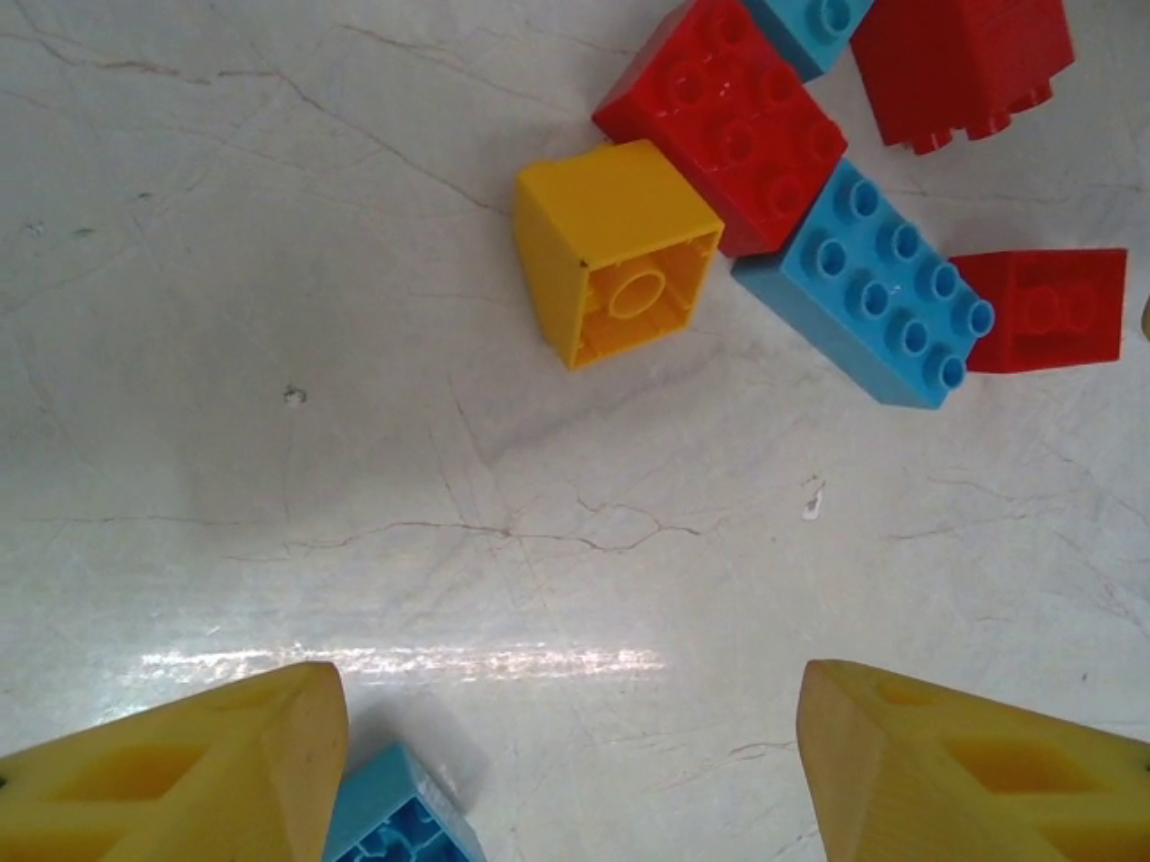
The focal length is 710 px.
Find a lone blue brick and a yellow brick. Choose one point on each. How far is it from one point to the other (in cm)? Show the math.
Lone blue brick: pixel (399, 818), depth ≈ 14.7 cm
Yellow brick: pixel (615, 252), depth ≈ 12.9 cm
Offset across the image ≈ 12.2 cm
Depth offset = 14.7 - 12.9 = 1.8 cm
Distance = √(offset across the image² + depth offset²) = √(12.2² + 1.8²) = 12.3 cm
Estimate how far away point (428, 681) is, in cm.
15.9
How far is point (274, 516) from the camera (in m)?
0.141
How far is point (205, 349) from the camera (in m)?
0.133
